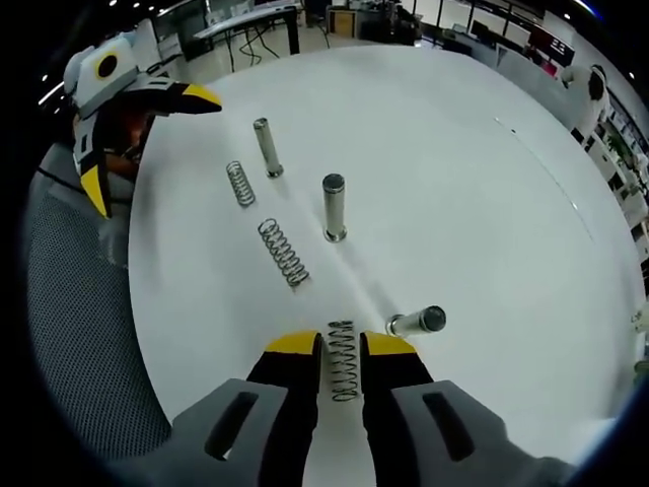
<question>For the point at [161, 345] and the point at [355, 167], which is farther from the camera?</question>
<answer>The point at [355, 167] is the more distant one.</answer>
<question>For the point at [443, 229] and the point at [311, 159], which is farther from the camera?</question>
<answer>The point at [311, 159] is the more distant one.</answer>
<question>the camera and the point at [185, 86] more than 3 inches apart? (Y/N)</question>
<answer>Y</answer>
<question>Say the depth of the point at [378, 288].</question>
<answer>Depth: 5.5 inches.</answer>
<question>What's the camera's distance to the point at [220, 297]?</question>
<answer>It's roughly 5.4 inches from the lens.</answer>
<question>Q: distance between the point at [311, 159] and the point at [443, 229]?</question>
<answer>The distance is about 5.3 inches.</answer>
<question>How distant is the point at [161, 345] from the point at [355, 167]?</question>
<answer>approx 9.1 inches</answer>
